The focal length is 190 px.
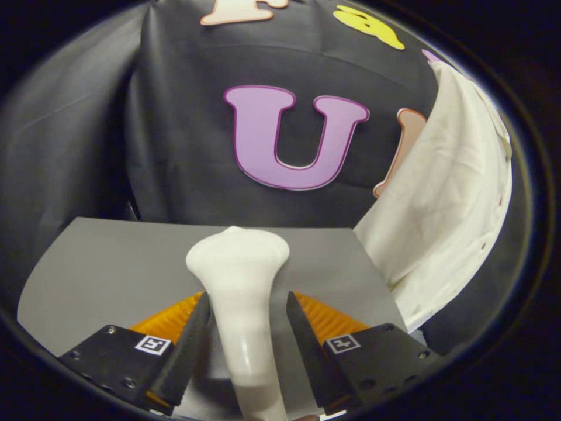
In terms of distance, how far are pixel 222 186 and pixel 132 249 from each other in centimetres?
32.3

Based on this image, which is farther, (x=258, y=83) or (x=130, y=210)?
(x=130, y=210)

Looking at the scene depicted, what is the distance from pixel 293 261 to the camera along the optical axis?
0.218 m

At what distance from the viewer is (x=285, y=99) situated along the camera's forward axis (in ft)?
1.139

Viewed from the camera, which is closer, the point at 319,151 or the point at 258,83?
the point at 258,83

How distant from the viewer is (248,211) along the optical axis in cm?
53.5

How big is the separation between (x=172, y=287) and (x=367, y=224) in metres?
0.271

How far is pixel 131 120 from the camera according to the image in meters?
0.244

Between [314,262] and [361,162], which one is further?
[361,162]

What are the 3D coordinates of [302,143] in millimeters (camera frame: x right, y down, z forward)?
(55, -178, 420)

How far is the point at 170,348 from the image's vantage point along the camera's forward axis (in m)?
0.052

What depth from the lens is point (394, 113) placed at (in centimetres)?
36.7

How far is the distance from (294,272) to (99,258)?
0.239 m

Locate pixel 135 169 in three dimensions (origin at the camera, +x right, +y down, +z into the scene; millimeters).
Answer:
(-297, -103, 309)

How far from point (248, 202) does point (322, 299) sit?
1.278ft

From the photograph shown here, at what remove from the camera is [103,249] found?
16.0 centimetres

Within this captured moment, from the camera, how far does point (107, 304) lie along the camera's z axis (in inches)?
3.98
